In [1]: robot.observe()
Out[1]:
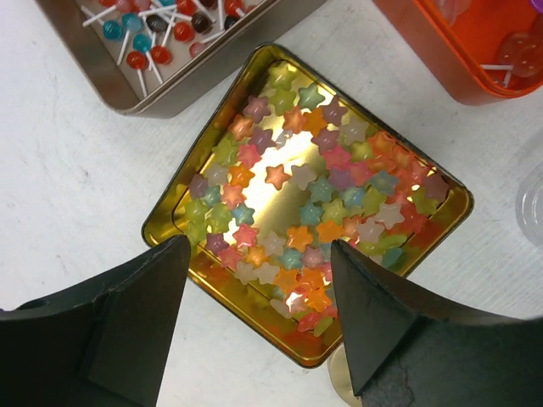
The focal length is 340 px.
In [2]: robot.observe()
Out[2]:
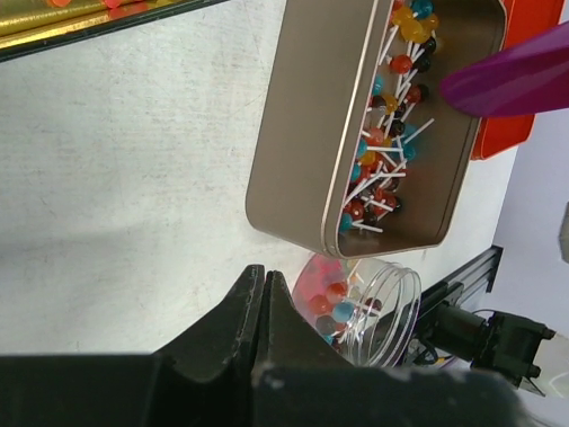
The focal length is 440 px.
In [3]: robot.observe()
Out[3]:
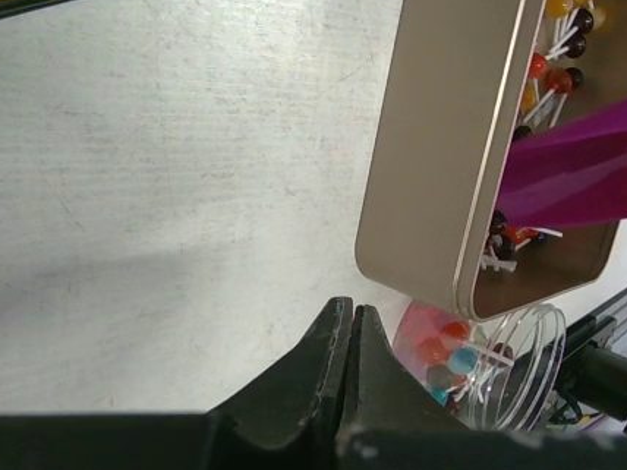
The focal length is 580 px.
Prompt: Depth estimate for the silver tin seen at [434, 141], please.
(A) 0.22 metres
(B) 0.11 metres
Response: (A)

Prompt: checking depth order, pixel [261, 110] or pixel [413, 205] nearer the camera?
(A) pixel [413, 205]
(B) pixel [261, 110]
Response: (B)

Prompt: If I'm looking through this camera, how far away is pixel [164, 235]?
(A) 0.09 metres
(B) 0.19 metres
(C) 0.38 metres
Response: (B)

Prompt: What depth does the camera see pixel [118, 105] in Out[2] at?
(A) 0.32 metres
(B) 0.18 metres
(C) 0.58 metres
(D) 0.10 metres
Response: (B)

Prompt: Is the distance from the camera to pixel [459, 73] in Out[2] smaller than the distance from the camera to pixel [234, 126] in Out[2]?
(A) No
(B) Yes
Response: (A)

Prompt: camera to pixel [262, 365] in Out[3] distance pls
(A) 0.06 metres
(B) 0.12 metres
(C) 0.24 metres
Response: (C)

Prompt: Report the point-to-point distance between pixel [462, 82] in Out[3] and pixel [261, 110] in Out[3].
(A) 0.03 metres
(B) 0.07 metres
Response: (B)

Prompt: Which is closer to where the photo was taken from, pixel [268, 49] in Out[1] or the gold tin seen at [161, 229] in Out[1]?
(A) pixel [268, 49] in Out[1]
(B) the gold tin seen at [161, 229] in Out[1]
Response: (A)

